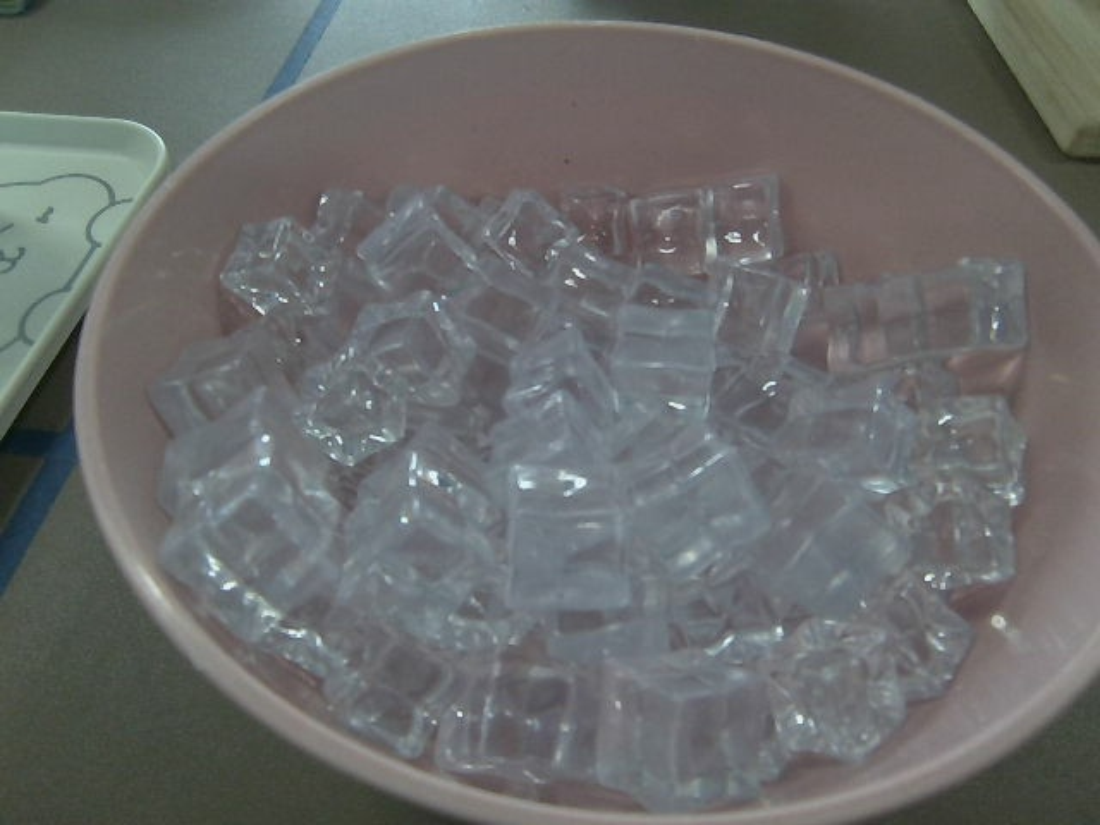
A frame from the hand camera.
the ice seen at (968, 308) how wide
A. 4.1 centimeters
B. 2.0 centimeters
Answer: B.
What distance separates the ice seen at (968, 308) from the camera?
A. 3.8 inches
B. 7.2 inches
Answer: B.
